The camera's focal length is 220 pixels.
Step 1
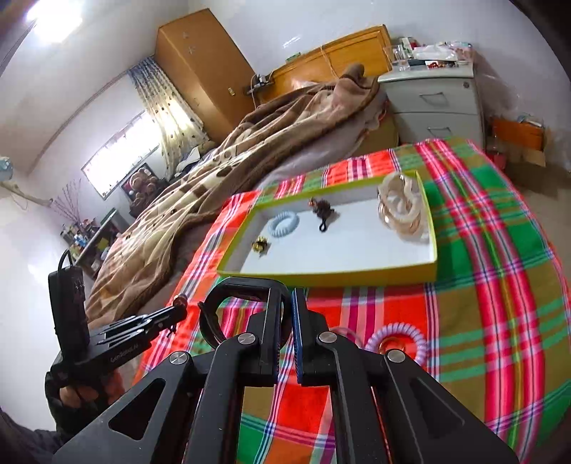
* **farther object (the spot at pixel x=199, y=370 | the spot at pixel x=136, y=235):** The spot at pixel x=136, y=235
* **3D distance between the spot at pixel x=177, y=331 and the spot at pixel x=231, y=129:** 78.5 in
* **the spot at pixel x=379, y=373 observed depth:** 2.4 in
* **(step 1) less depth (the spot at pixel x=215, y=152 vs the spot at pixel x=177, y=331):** The spot at pixel x=177, y=331
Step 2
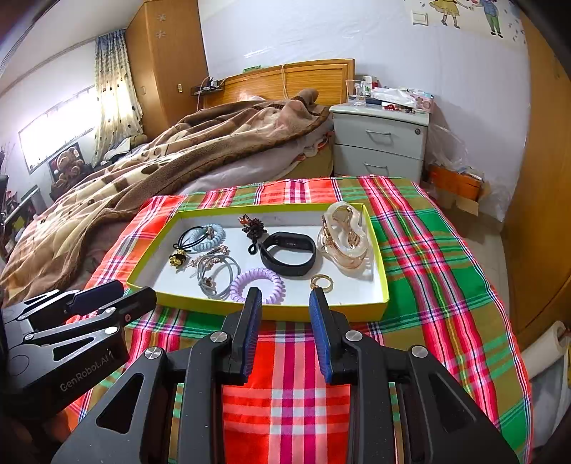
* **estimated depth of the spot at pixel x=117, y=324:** 3.6 in
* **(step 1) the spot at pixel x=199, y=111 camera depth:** 81.1 in
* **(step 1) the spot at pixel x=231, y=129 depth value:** 73.4 in
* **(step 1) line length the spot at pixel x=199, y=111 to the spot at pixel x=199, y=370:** 105.2 in
